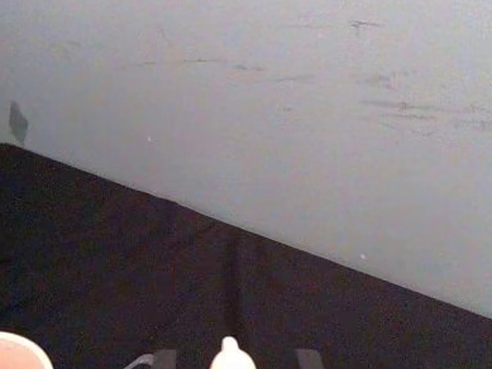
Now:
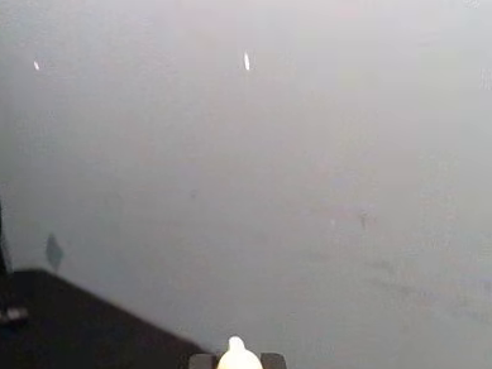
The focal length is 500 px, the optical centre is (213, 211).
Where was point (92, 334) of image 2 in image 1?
[64, 197]
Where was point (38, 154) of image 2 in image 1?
out of view
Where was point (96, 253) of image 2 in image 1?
[63, 115]
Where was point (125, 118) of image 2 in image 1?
out of view
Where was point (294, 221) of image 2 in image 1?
[279, 41]
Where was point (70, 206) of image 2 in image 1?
[29, 65]
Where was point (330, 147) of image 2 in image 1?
out of view
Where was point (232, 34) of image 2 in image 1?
out of view
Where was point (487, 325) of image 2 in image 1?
out of view
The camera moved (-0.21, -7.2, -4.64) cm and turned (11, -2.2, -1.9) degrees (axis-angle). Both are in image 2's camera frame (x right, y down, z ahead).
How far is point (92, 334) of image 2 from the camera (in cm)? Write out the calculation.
Same point in image 1: (64, 197)
Lens distortion: small
With the camera's turn undone = (64, 197) rotated by (-11, 2.2, 1.9) degrees = (82, 289)
Disparity in y = 289 - 334 = -45 px
Pixels from centre = 289 - 211 = 78 px
Depth = (focal length * move down - pixels from centre * move ahead) / disparity = (500 * (-7.2) - 78 * (-4.64)) / (-45) = (-3600 - (-361.92)) / (-45) = -3238.08 / (-45) = 72.0 cm
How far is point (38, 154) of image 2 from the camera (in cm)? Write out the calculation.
Same point in image 1: out of view, so can't triangulate
Depth by eye: about 85.1 cm
